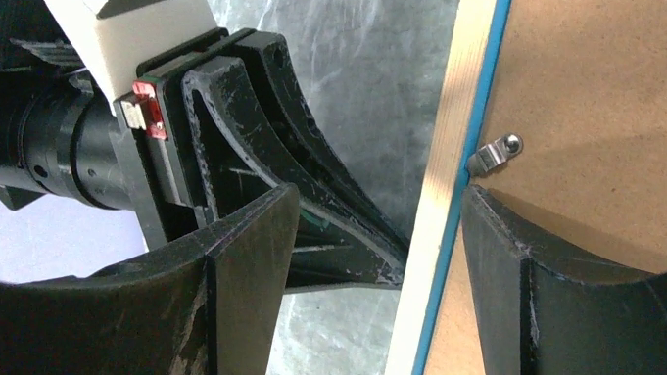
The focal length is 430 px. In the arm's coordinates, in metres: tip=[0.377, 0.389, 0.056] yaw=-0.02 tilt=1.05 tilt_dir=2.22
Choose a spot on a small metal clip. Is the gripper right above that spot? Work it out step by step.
Small metal clip: at (502, 149)
Going straight down, the gripper lands at: (424, 184)
Offset right in the picture: about 0.031 m
Offset up in the picture: about 0.017 m
Picture right, in the arm's axes = (cos(yaw), sin(yaw)) = (cos(-0.02), sin(-0.02)) = (1.000, -0.020)
Picture up, in the arm's axes = (-sin(yaw), cos(yaw)) = (0.020, 1.000)
Move = offset right * picture right + offset up * picture up = 0.031 * (1.000, -0.020) + 0.017 * (0.020, 1.000) = (0.031, 0.016) m
Goal = tip + move = (0.377, 0.389) + (0.031, 0.016) = (0.408, 0.405) m
Distance to move = sqrt(0.031^2 + 0.016^2) = 0.035 m
Lined up (within 0.02 m)? 0.035 >= 0.02, so no
